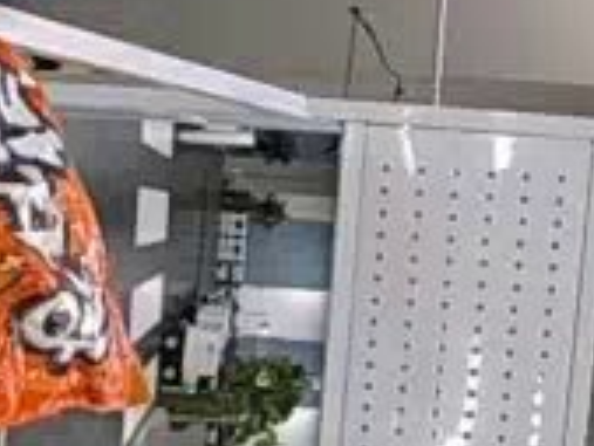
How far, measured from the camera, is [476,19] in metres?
2.227

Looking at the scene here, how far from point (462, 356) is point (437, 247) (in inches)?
3.27

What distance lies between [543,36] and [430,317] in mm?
1846

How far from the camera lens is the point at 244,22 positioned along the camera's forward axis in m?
2.207

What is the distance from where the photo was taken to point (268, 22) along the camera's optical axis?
2209 millimetres

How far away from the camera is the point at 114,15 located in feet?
7.209

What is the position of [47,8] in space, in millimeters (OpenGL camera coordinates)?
(-739, 635, -2194)

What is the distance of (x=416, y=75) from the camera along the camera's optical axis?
2.221 meters

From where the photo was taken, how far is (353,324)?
573mm

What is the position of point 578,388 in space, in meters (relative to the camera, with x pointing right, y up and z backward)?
(0.204, -0.122, -0.587)

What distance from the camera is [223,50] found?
2.207 metres

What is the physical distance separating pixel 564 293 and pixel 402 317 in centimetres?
11.8

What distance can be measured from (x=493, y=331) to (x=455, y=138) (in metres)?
0.144

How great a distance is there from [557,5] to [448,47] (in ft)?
1.024

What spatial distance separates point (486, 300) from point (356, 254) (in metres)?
0.101

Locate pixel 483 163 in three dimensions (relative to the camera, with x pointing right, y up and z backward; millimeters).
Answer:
(132, 43, -575)

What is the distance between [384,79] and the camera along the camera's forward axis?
2222mm

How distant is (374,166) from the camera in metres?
0.570
